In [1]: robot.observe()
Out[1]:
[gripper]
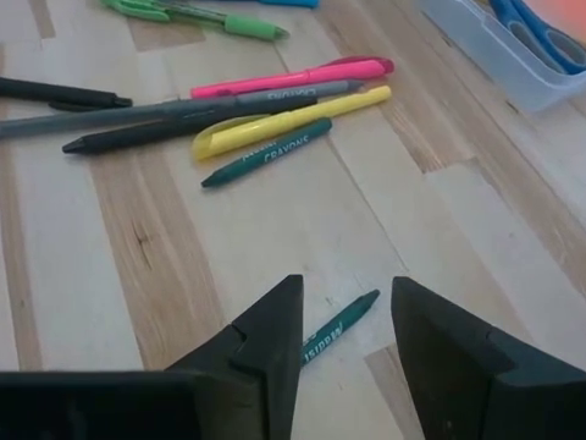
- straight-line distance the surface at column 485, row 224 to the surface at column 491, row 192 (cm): 2.5
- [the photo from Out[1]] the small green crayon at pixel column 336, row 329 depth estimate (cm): 17.9
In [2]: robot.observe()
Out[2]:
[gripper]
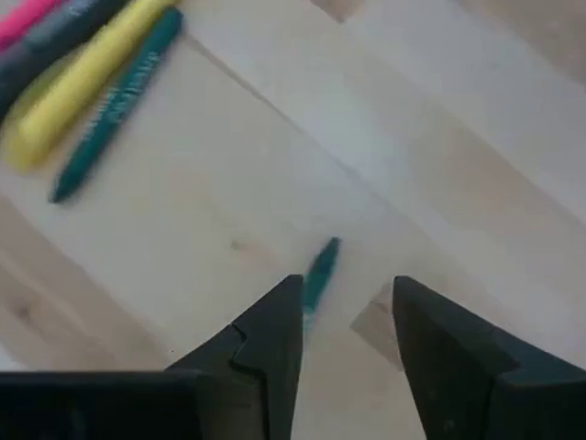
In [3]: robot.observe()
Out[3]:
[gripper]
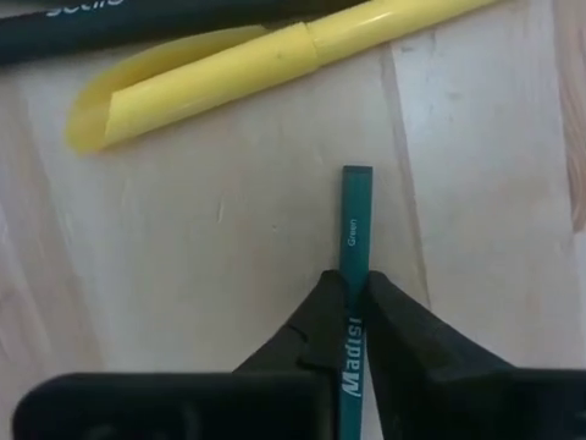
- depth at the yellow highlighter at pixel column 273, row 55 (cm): 8.3
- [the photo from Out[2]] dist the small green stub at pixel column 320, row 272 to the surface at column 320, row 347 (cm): 2.7
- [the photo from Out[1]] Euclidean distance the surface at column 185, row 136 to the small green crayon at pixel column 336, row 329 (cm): 13.6
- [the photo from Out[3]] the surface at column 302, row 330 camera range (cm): 7.2
